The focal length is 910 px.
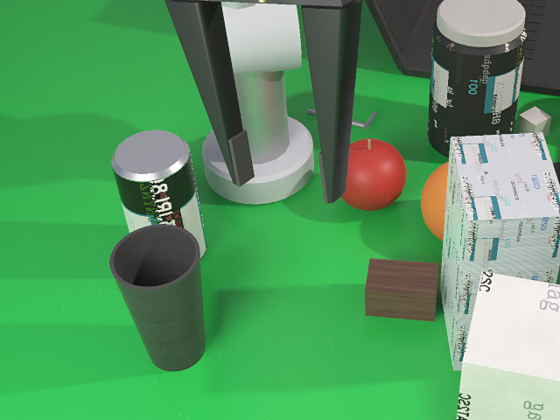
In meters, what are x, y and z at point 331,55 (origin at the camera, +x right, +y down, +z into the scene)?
(0.024, -0.072, 0.423)

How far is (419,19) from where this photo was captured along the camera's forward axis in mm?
1074

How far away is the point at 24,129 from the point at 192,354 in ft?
1.29

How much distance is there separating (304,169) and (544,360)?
1.402 ft

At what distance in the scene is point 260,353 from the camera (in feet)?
2.47

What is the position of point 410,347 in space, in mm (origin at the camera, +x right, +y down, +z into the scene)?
(108, 114, 745)

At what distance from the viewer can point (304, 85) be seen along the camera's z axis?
40.32 inches

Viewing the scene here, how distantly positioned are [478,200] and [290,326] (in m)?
0.22

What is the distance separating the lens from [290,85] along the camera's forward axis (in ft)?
3.37

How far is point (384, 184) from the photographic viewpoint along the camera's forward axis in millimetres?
825

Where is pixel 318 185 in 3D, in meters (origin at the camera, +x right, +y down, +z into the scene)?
(0.038, -0.025, 0.900)

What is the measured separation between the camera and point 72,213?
0.90 metres

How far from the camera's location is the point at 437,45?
83.7cm

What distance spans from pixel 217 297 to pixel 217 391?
0.10 m

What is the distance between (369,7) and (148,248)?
0.41m

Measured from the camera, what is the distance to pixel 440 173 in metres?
0.80

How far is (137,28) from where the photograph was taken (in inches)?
44.78

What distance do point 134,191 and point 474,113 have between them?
33.2 cm
